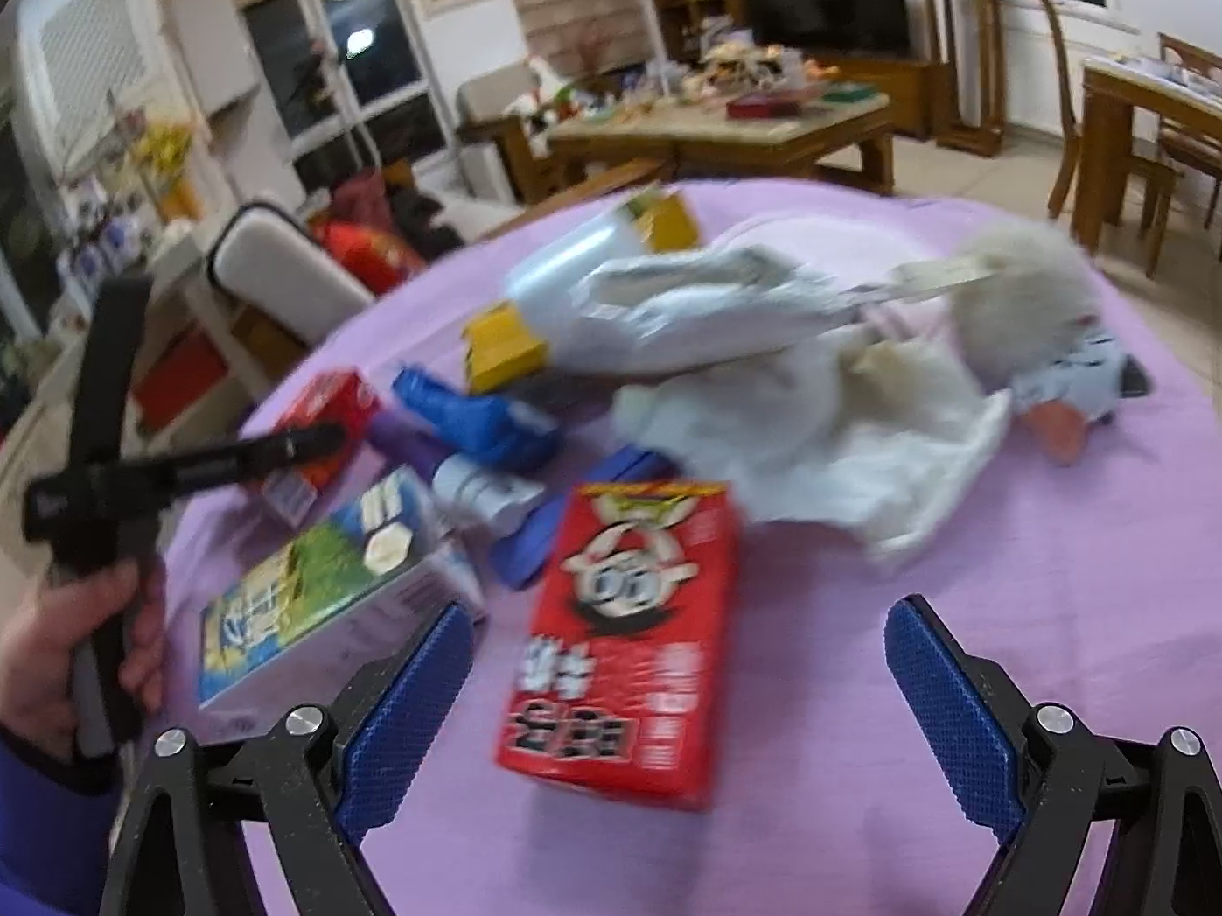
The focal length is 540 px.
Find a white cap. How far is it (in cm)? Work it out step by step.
Location: (492, 499)
Opposite edges: (475, 524), (493, 472)
Size in pixels = √((493 − 475)² + (524 − 472)²) = 55 px
Physical size ≈ 2.0 cm
Depth = focal length × physical size / size in pixels = 540 × 2.0 / 55 = 19.6 cm
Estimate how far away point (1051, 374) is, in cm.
16.5
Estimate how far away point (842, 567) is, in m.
0.161
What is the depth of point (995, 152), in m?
2.344
